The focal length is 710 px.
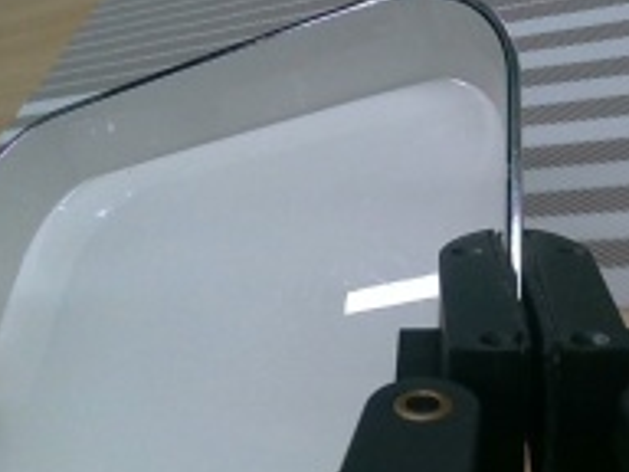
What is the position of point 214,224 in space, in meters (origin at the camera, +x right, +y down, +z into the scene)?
(-0.027, -0.003, 0.210)

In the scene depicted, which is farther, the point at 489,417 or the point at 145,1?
the point at 145,1

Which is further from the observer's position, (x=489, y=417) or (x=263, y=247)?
(x=263, y=247)

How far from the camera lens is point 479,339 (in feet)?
0.25

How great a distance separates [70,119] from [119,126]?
0.02 m

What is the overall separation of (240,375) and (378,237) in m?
0.05

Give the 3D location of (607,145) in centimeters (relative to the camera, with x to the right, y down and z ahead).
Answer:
(10.5, -3.3, 24.2)

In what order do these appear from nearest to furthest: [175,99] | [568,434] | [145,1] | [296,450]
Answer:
[568,434] → [296,450] → [175,99] → [145,1]

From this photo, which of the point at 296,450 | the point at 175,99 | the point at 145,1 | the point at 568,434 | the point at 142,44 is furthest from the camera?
the point at 145,1

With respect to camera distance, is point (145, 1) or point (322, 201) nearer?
point (322, 201)

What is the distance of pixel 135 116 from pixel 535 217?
13.2 cm

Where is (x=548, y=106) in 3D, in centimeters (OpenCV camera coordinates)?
(9.1, -5.1, 26.6)

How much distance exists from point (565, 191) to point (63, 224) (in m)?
0.16

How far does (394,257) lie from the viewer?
0.576ft

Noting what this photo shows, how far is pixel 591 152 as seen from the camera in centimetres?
24.3

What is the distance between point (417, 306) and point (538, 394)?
0.09 metres

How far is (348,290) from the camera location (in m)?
0.18

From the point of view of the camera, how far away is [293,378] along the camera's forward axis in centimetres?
17.4

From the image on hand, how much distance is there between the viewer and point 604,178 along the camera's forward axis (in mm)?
233

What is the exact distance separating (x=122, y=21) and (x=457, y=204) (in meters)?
0.37

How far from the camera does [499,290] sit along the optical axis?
0.09 m

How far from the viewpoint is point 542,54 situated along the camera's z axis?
0.940 ft

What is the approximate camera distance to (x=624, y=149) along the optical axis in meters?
0.24
